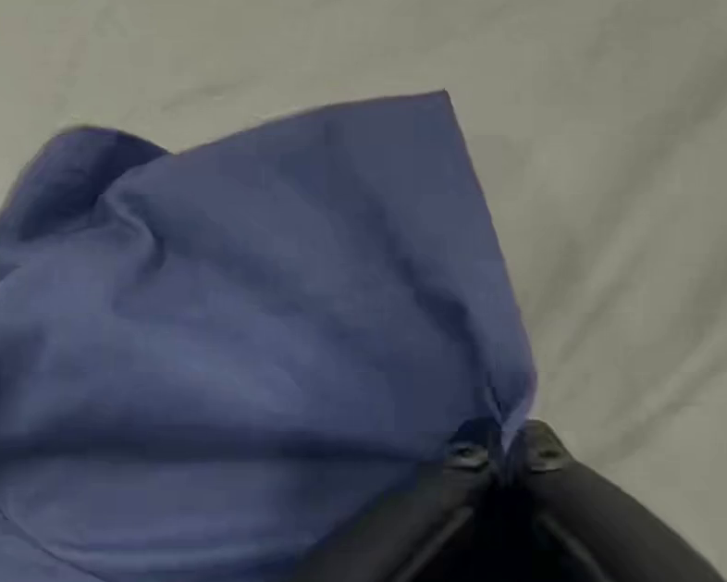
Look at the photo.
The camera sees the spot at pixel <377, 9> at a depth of 7 inches.
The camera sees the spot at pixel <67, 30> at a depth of 8 inches.
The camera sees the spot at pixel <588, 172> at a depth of 5 inches.
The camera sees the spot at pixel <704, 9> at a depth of 6 inches.
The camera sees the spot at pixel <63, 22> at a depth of 9 inches.
